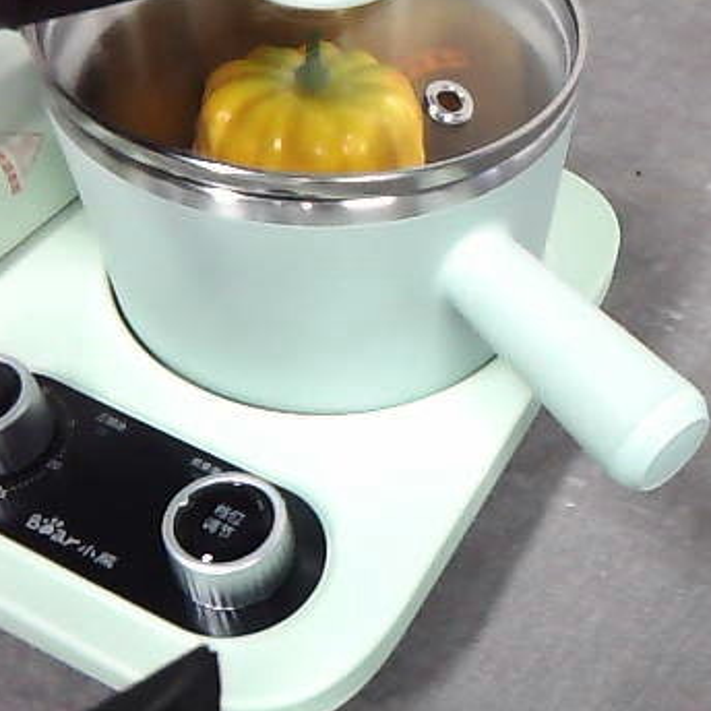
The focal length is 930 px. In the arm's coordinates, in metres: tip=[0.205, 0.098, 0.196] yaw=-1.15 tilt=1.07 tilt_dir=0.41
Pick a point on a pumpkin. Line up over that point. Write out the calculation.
Pumpkin: at (313, 112)
Going straight down, the gripper lands: below the image
Error right in the image ≈ -0.061 m
Error up in the image ≈ 0.228 m
Image right, in the arm's axes = (cos(yaw), sin(yaw)) = (cos(-1.15), sin(-1.15)) = (0.408, -0.913)
Image up, in the arm's axes = (-sin(yaw), cos(yaw)) = (0.913, 0.408)
Move = error right · image right + error up · image up = -0.061 · (0.408, -0.913) + 0.228 · (0.913, 0.408) = (0.183, 0.149) m
Target = tip + move = (0.205, 0.098) + (0.183, 0.149) = (0.388, 0.247) m
Length of the move = √(0.183² + 0.149²) = 0.236 m
Already lined up (within 0.02 m)? 0.236 ≥ 0.02, so no
